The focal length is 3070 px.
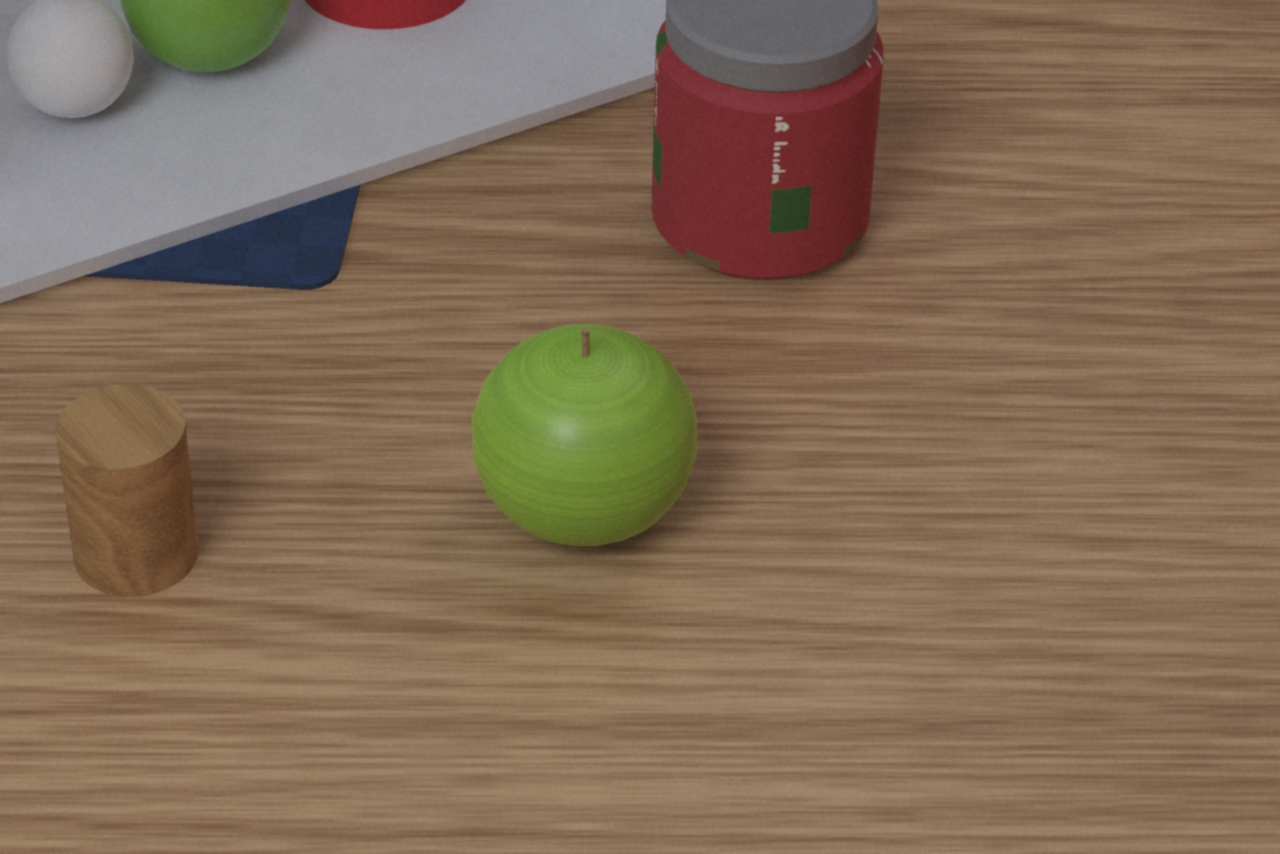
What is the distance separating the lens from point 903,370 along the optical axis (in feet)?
3.442

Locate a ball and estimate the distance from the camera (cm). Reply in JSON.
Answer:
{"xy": [70, 56], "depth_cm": 110.2}

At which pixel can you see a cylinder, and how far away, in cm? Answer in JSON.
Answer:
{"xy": [128, 489], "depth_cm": 93.0}

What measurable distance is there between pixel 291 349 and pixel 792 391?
6.77 inches

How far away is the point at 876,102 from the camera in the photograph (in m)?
1.058

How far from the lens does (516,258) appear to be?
3.580ft

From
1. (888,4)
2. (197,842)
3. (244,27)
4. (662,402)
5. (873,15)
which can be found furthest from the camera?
(888,4)

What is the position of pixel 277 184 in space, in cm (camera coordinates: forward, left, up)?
(110.6, 13.1, 8.7)

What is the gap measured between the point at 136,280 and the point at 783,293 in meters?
0.227

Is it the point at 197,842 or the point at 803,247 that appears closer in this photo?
the point at 197,842

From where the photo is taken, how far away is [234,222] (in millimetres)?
1097

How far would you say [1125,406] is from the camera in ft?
3.403

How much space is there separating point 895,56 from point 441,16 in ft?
0.579

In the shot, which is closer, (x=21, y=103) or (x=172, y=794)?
(x=172, y=794)

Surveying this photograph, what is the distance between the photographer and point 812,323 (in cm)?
106.7

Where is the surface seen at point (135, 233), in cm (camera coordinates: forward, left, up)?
(108.3, 17.8, 6.8)

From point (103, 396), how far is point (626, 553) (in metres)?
0.172

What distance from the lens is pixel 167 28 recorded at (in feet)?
3.688

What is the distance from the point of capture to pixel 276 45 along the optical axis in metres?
1.172
